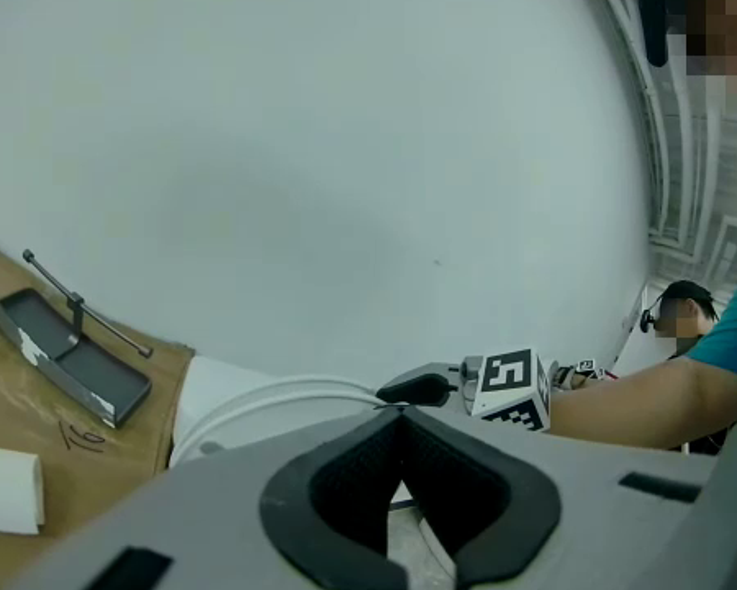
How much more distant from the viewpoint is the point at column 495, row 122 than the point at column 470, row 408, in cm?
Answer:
About 26.3cm
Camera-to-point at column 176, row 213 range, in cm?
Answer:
About 35.2cm
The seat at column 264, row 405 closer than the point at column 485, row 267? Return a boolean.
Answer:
True
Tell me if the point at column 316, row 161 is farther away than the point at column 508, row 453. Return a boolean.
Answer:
True
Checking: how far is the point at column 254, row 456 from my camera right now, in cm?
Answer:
About 6.5cm
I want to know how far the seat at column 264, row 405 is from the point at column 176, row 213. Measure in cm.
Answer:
About 33.7cm
